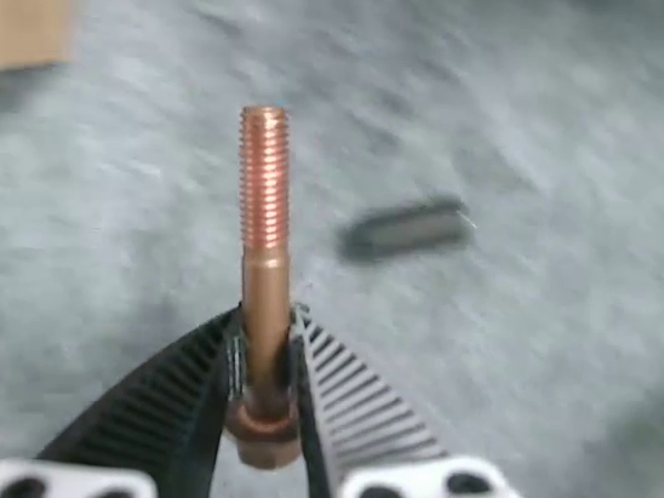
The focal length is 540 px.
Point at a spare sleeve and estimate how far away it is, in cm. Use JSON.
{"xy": [404, 228], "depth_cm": 20.2}
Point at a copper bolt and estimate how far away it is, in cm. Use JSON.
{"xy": [265, 219], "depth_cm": 10.4}
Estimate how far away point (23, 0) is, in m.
0.157
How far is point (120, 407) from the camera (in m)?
0.087
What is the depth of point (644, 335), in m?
0.217
